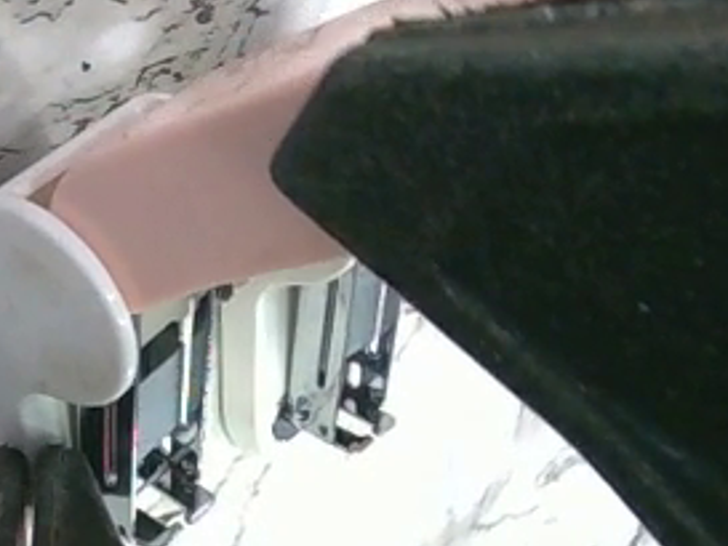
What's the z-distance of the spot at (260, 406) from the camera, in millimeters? 184 mm
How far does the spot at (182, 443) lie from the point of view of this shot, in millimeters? 154 mm
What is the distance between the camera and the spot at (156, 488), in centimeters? 15.2 cm
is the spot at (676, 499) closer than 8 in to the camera yes
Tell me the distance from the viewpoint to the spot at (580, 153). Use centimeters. 7.2 cm
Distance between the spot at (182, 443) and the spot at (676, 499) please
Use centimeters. 8.7 cm
